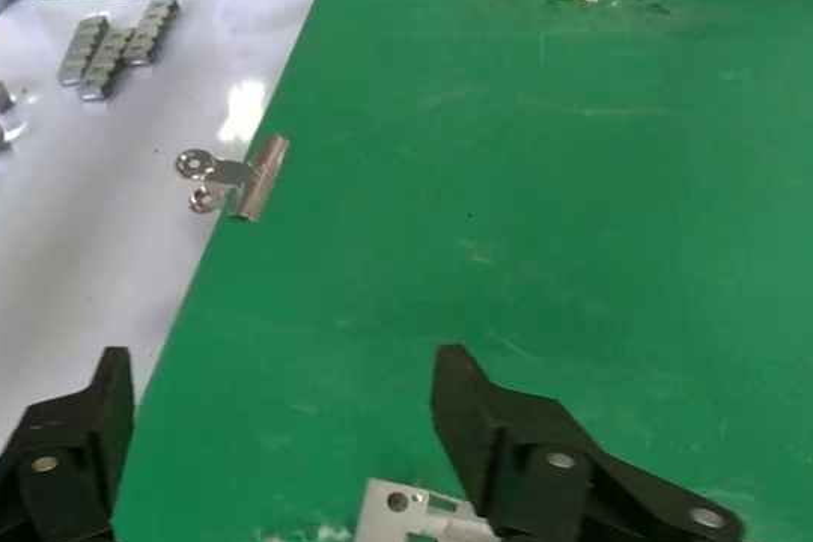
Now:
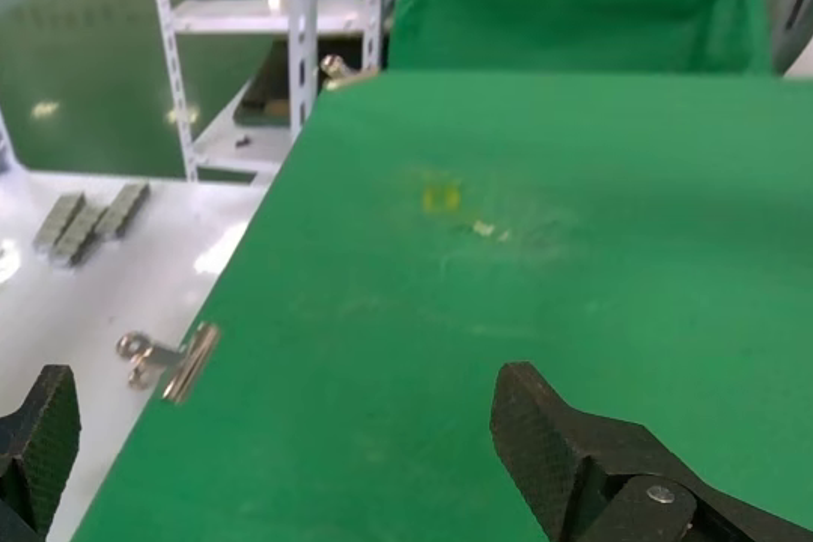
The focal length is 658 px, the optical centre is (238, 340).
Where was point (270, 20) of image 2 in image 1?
out of view
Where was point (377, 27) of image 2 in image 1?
out of view
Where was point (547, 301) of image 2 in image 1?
[671, 74]
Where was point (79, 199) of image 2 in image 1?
[101, 23]
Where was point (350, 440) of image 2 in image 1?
[451, 245]
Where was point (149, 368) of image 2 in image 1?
[212, 189]
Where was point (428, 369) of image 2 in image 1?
[534, 162]
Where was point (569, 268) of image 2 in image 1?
[697, 33]
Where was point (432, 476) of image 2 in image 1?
[551, 276]
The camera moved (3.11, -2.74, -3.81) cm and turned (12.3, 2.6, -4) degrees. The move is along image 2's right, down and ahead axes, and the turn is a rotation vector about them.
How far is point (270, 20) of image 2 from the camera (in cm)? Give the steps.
In image 1: out of view, so can't triangulate
Depth by eye ~ 135.5 cm
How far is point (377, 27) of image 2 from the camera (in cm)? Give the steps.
In image 1: out of view, so can't triangulate
Depth by eye ~ 126.1 cm
